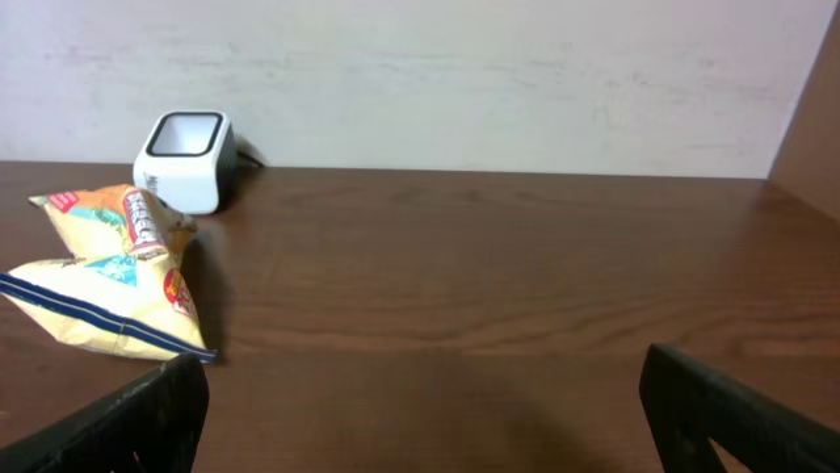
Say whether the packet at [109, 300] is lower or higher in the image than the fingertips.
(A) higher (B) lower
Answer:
A
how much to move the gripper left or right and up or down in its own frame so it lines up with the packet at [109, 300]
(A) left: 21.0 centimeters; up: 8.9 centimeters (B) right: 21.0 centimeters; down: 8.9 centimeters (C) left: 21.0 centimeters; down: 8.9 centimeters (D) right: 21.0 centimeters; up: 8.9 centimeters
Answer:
C
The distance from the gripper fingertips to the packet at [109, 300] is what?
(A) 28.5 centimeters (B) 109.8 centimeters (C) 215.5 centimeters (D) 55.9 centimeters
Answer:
A
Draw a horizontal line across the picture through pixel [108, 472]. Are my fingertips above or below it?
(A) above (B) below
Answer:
A
